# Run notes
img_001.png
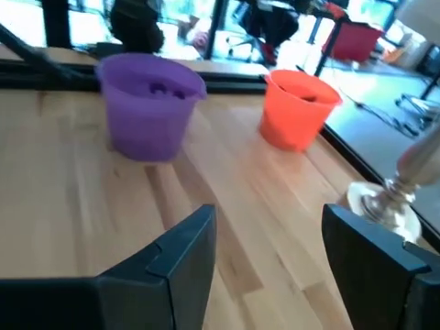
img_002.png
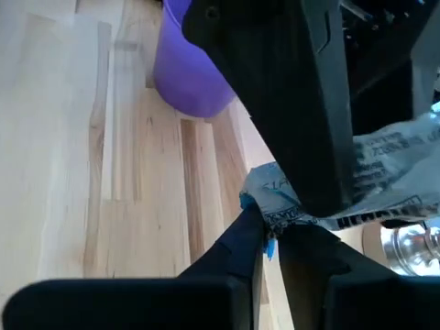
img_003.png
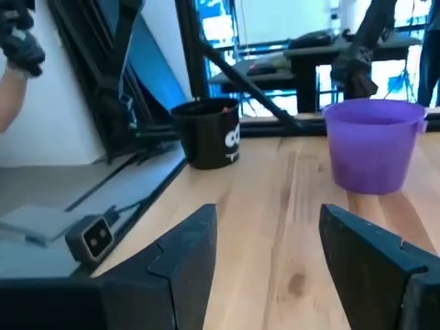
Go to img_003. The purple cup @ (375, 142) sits 343 millimetres from the gripper's fingertips.
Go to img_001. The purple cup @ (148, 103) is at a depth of 384 millimetres.
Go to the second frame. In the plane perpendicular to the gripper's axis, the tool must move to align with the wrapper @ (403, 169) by 34 millimetres right and 26 millimetres up.
